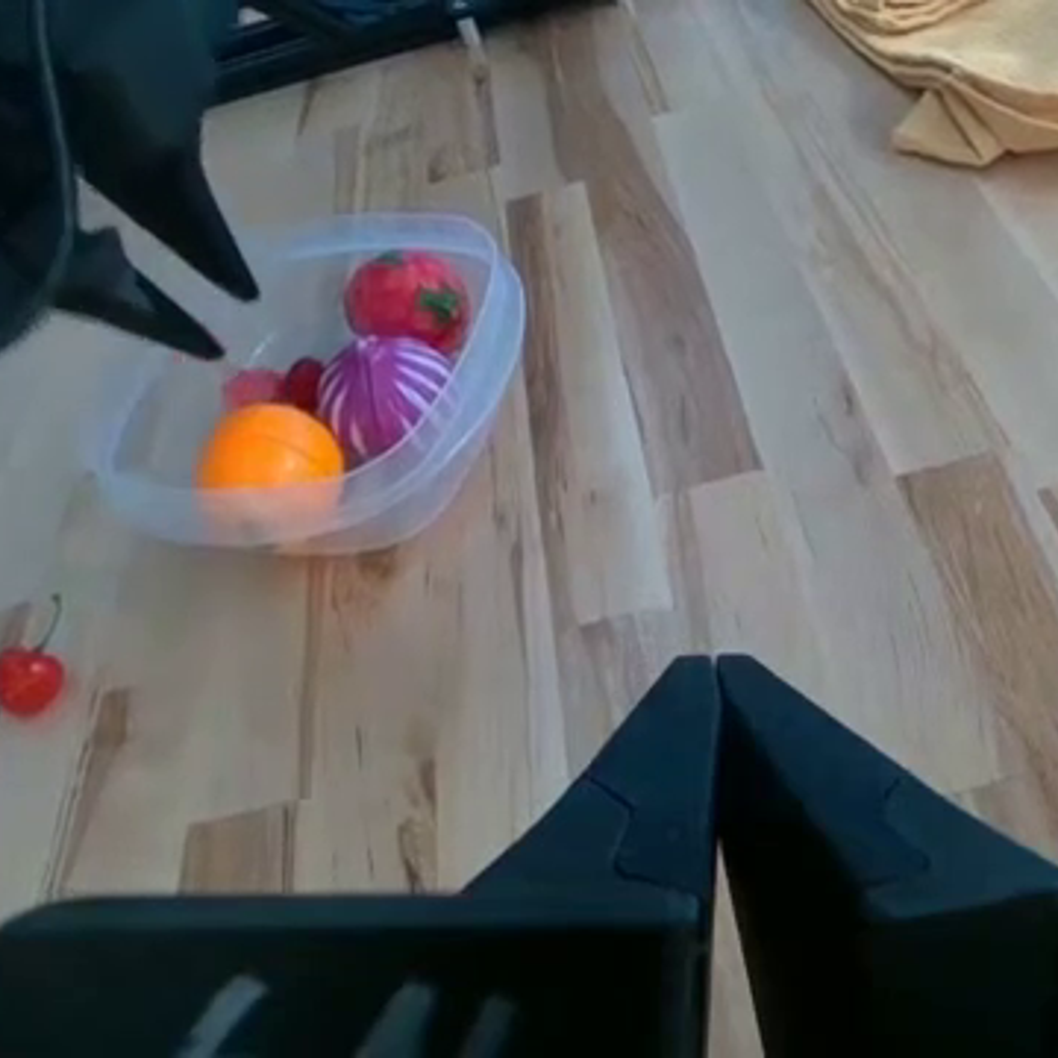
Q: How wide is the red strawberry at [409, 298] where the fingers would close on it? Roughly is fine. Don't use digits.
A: Five centimetres.
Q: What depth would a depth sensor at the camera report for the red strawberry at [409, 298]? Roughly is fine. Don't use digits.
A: Thirty-nine centimetres.
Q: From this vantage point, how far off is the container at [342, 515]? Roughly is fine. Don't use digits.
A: Thirty-four centimetres.
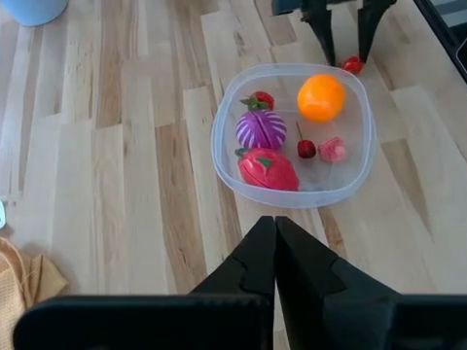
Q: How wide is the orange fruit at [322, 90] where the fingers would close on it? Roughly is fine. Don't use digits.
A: Five centimetres.
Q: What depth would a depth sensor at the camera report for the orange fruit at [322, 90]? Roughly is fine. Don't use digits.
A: Thirty-six centimetres.
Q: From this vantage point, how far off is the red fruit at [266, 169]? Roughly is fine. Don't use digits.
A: Thirty-three centimetres.
